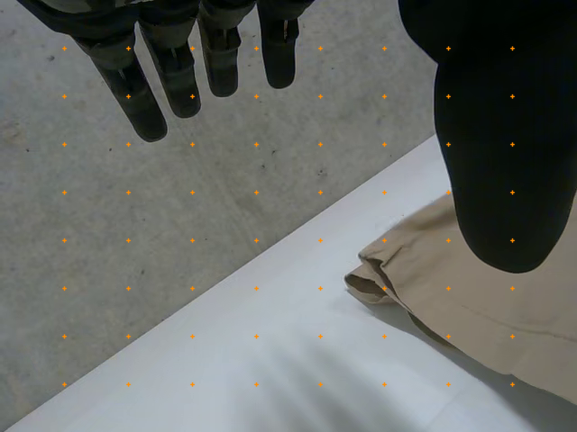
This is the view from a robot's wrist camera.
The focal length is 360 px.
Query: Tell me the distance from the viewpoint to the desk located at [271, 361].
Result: 35.2 cm or so.
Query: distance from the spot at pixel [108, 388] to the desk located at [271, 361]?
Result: 31.2 cm
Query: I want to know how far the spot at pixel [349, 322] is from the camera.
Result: Around 34.4 cm.
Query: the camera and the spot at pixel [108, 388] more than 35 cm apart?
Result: Yes.
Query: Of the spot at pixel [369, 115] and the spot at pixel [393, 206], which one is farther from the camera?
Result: It would be the spot at pixel [369, 115].
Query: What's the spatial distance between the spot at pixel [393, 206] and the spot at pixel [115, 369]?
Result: Somewhere around 52.2 cm.
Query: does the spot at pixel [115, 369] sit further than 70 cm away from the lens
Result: No.
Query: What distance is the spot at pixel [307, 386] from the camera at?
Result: Roughly 29.2 cm.
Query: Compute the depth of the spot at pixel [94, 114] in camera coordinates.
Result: The depth is 61.5 cm.
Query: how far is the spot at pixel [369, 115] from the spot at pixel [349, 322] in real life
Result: About 61.6 cm, straight-line.
